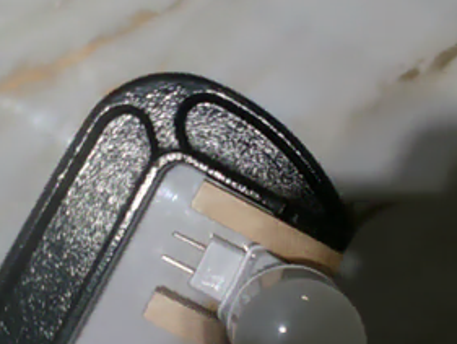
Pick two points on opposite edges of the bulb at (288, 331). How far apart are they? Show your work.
True size ≈ 4.8 cm
Endpoints: (230, 325), (364, 339)
Apparent size = sqrt((364 - 230)^2 + (339 - 325)^2) = 135 px
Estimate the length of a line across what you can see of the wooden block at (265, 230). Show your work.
True size ≈ 7.5 cm
Endpoints: (197, 192), (336, 270)
Apparent size = sqrt((336 - 197)^2 + (270 - 192)^2) = 159 px
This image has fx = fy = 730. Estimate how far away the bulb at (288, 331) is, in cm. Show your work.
Depth = focal length * true size / apparent size = 730 * 4.8 / 135 = 26.0 cm
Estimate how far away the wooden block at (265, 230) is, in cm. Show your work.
Depth = focal length * true size / apparent size = 730 * 7.5 / 159 = 34.4 cm
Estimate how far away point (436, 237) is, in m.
0.370
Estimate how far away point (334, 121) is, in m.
0.367
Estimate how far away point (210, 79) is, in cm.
36.3
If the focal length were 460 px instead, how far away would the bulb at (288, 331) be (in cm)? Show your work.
Depth = focal length * true size / apparent size = 460 * 4.8 / 135 = 16.4 cm
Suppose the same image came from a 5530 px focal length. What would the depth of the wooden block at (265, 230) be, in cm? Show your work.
Depth = focal length * true size / apparent size = 5530 * 7.5 / 159 = 260.8 cm
